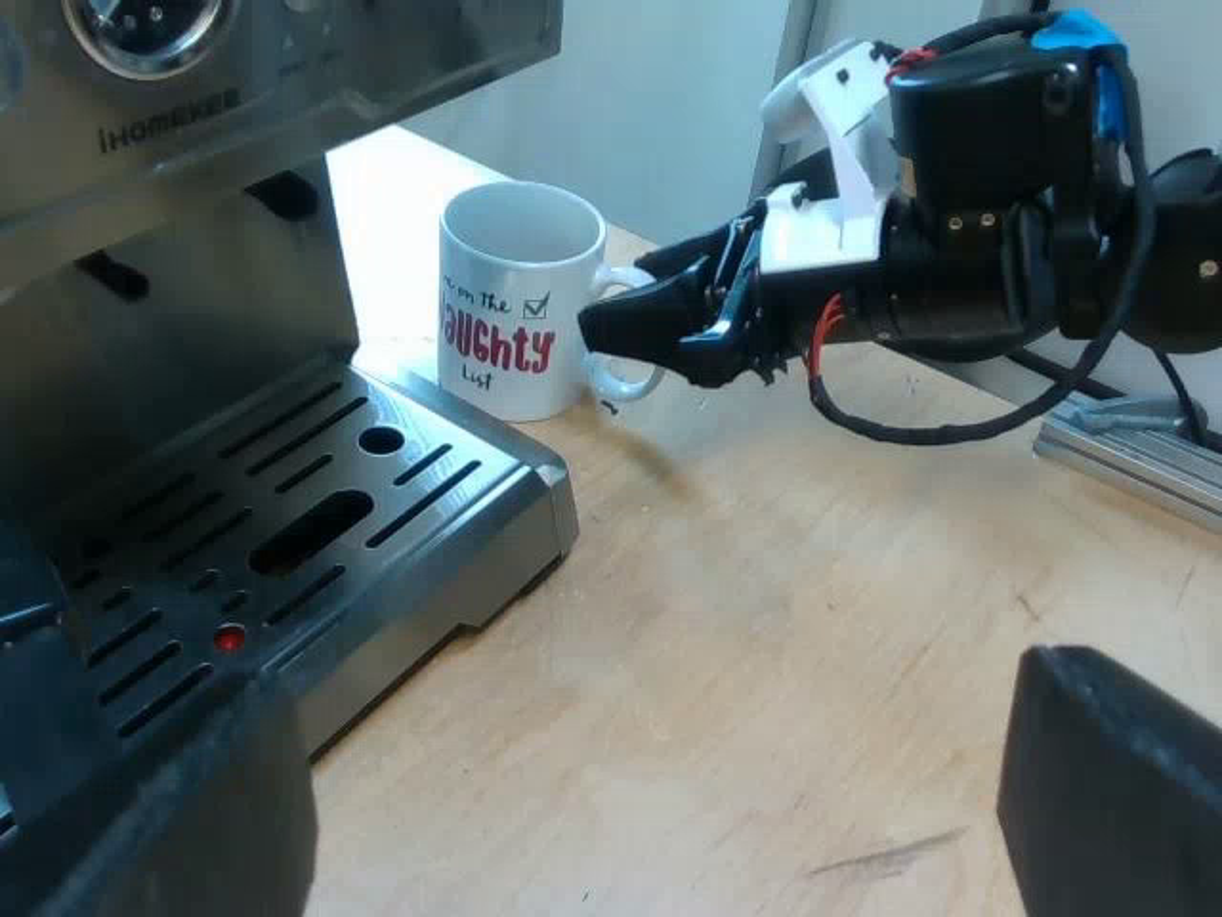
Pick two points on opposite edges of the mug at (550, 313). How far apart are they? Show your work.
True size ≈ 11.7 cm
Opposite edges: (550, 186), (550, 415)
Apparent size = 415 - 186 = 229 px
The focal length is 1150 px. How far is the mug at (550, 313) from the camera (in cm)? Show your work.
Distance = focal length × true size / apparent size = 1150 × 11.7 / 229 = 58.8 cm
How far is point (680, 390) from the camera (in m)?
0.633
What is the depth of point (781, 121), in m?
0.485
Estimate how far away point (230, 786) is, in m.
0.098
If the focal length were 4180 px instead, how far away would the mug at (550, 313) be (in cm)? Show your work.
Distance = focal length × true size / apparent size = 4180 × 11.7 / 229 = 213.6 cm
